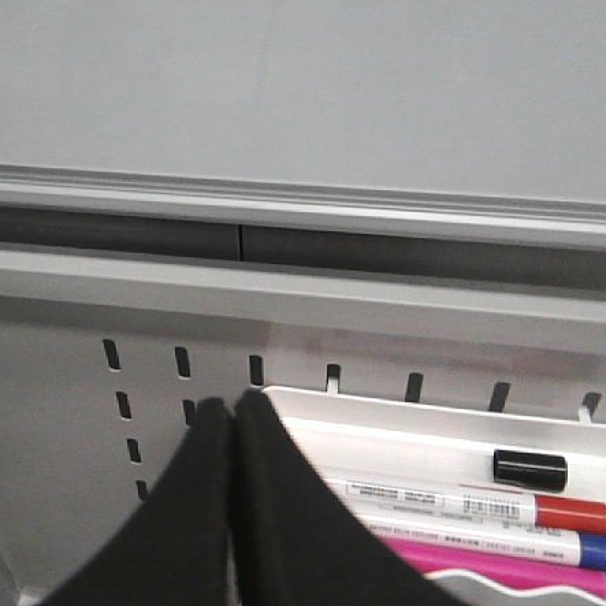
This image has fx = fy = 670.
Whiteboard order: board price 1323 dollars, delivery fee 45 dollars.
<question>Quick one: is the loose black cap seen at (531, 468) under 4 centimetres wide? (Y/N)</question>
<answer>Y</answer>
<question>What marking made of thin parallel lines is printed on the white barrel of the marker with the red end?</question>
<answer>A barcode</answer>
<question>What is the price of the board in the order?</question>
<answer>1323 dollars</answer>
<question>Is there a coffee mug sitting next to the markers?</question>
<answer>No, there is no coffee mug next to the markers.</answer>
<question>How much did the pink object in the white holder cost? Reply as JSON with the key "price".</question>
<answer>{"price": "can't tell from the photo"}</answer>
